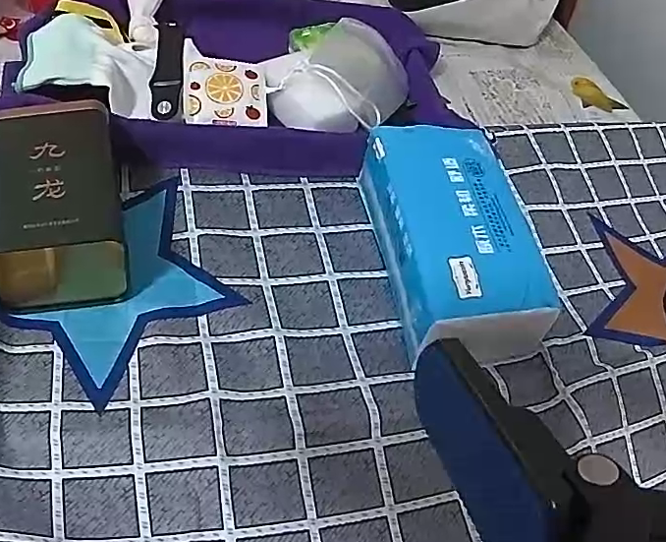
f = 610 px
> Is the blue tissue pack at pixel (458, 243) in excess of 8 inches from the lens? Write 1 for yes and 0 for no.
1
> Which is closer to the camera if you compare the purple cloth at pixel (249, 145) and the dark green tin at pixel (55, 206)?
The dark green tin.
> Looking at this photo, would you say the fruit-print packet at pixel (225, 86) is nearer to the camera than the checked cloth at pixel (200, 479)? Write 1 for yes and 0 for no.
0
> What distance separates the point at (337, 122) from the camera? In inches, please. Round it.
17 inches.
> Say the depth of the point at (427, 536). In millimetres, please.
302 millimetres.
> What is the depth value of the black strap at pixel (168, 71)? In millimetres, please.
429 millimetres.
